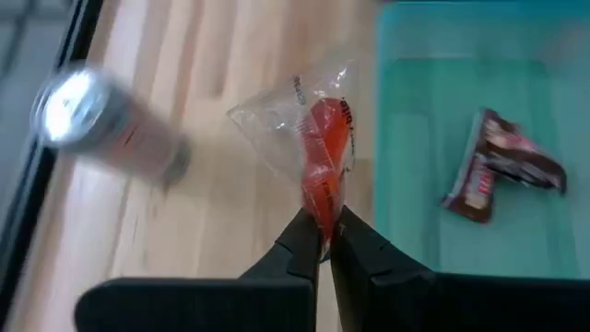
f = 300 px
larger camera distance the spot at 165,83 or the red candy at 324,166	spot at 165,83
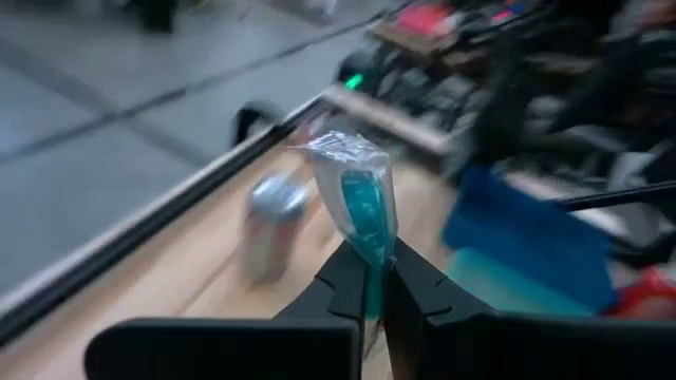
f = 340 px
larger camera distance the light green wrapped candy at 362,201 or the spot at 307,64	spot at 307,64
